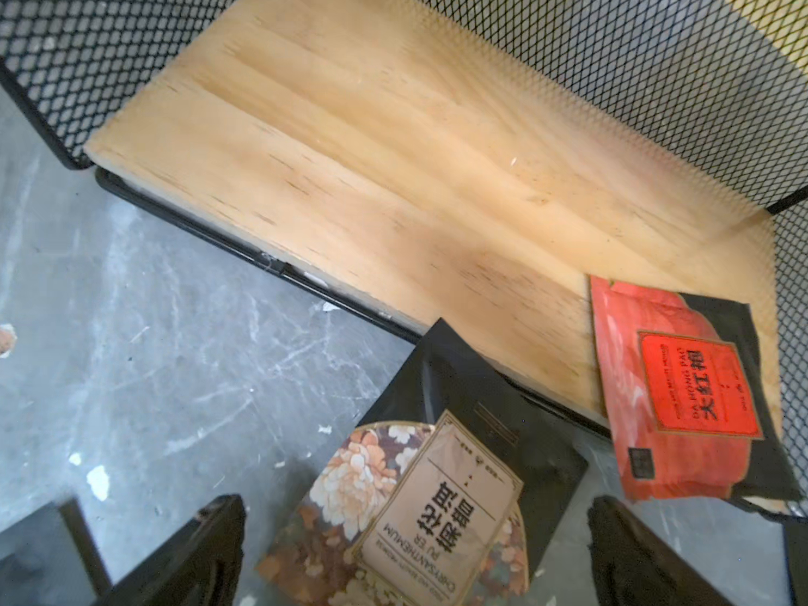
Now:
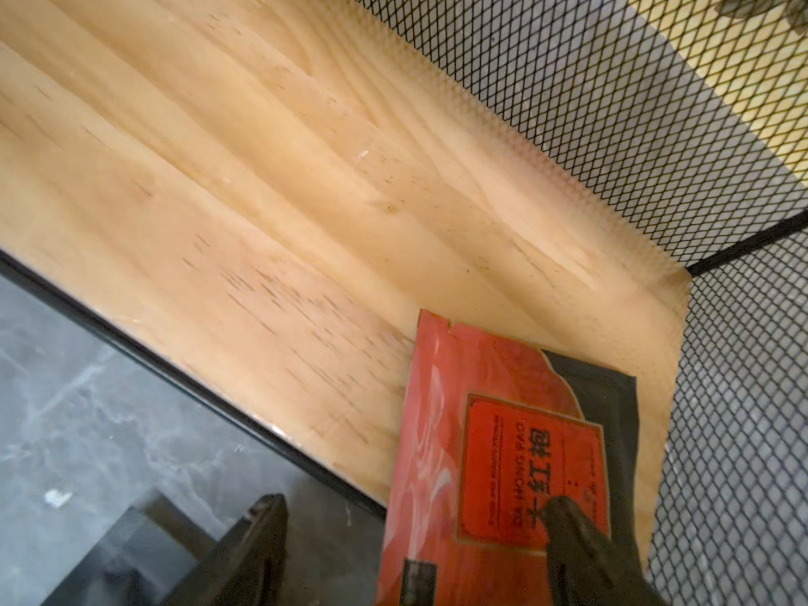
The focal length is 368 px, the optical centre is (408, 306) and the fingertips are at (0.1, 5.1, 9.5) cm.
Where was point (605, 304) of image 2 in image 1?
[711, 249]
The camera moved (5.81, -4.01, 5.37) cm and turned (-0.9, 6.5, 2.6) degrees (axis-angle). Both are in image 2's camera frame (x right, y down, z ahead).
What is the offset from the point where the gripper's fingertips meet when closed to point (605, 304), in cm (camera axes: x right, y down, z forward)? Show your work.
In image 1: (711, 249)
Lens distortion: small
Corrected for the turn = (711, 249) rotated by (0.9, -6.5, -2.6) degrees = (645, 236)
Shift in y = 236 − 304 = -68 px
Pixels from centre = 236 − 306 = -70 px
Depth = (focal length × move down − pixels from centre × move ahead) / shift = (368 × (-4.01) − (-70) × 5.37) / (-68) = (-1475.68 − (-375.9)) / (-68) = -1099.78 / (-68) = 16.2 cm
Right of the camera = (x − centre x) × depth / focal length = (605 − 408) × 16.2 / 368 = 8.7 cm
Down from the camera = (y − centre y) × depth / focal length = (304 − 306) × 16.2 / 368 = -0.1 cm
From the fingertips = (right, down, depth) − fingertips = (8.7, -0.1, 16.2) − (0.1, 5.1, 9.5) = (8.6, -5.2, 6.7) cm
Is that point where the fingertips would close? no
